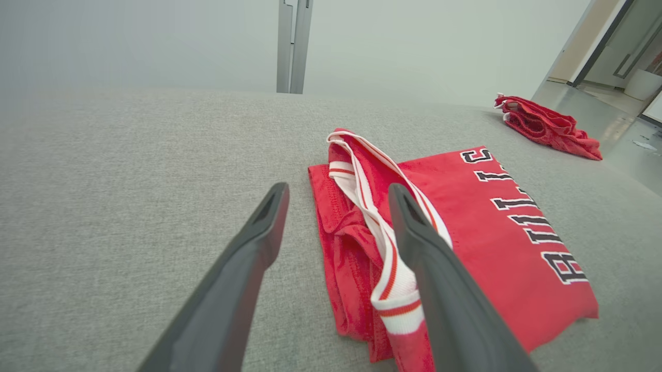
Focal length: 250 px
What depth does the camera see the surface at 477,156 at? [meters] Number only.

0.263

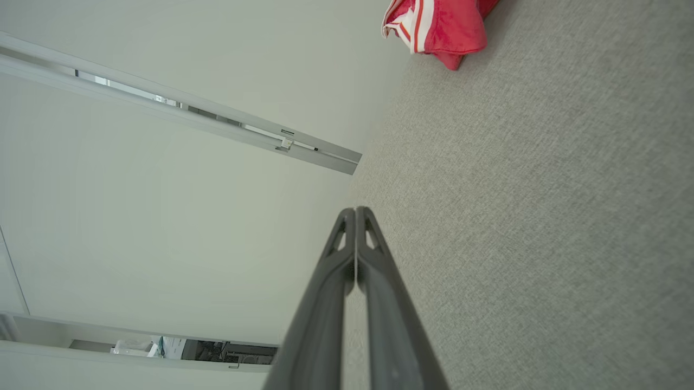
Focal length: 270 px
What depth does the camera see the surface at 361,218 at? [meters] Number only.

0.096

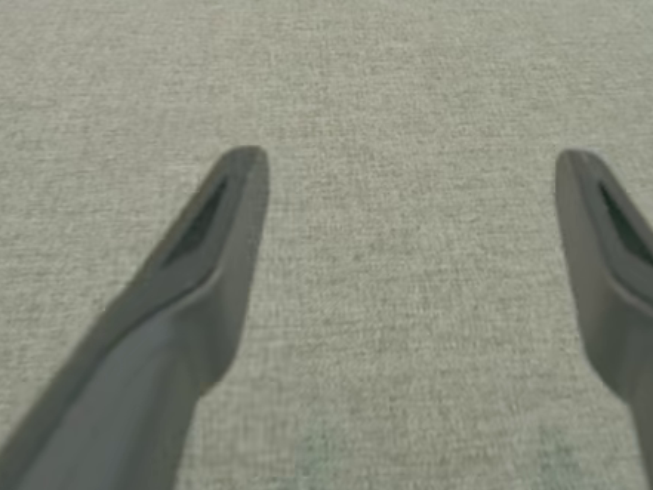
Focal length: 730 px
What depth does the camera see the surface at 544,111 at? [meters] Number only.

0.217

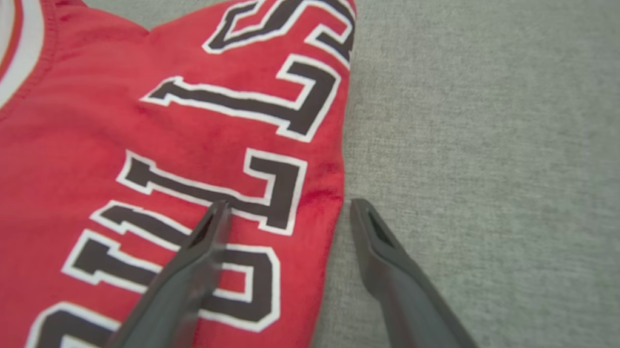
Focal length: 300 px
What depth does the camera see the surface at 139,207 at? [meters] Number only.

0.093

